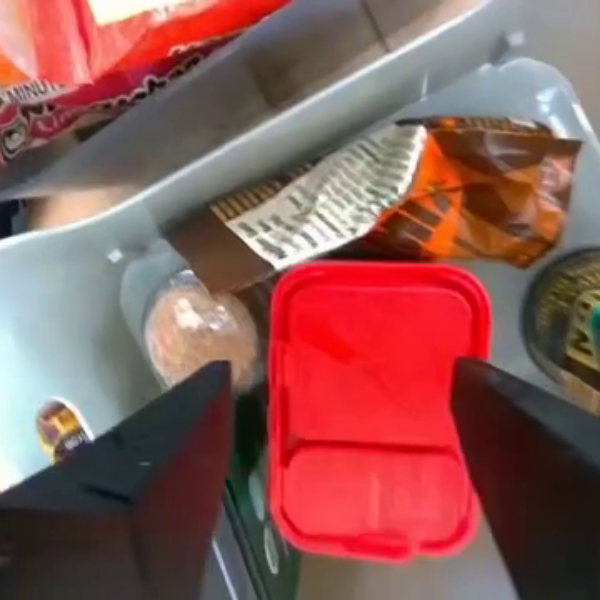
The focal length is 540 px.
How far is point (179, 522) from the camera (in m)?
0.073
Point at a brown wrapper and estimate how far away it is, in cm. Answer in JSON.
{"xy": [439, 185], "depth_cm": 15.3}
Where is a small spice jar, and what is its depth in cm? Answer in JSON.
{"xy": [189, 334], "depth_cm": 14.3}
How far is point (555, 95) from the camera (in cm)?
17.5
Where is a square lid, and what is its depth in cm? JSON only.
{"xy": [439, 384], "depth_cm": 11.4}
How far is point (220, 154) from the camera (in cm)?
14.3
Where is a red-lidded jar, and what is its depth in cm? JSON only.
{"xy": [372, 402], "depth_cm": 11.6}
